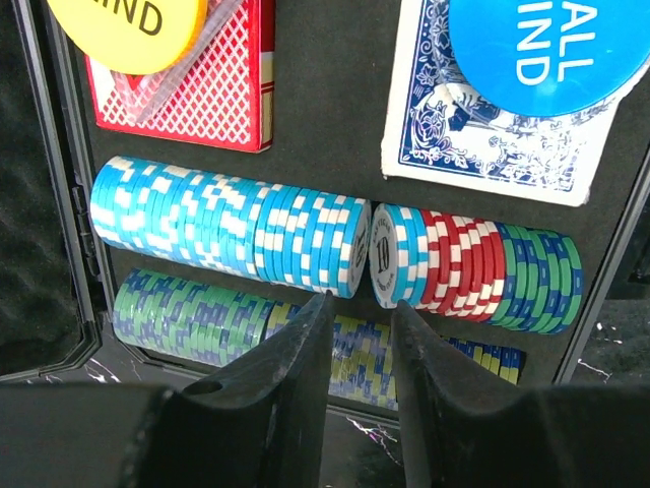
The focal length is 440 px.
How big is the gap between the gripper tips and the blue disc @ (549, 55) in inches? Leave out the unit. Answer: 4
